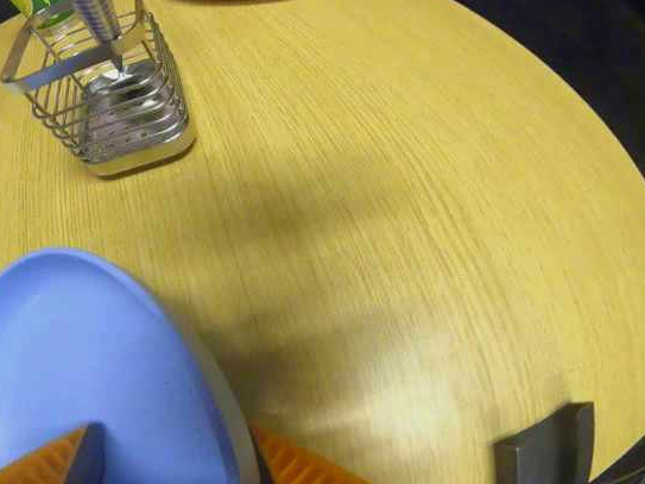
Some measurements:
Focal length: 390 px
Depth to the spot at pixel 413,195, please. Round it.
Answer: 8 in.
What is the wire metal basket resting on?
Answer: The wire metal basket is on the wooden table.
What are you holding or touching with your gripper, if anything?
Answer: A blue plate or shallow dish
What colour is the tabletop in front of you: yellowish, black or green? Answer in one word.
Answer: Yellowish
Which sits in front relative to the camera, the spot at 311,98 or the spot at 339,294?
Answer: The spot at 339,294.
Which of these two is further from the camera: the spot at 191,75, the spot at 396,180?
Answer: The spot at 191,75.
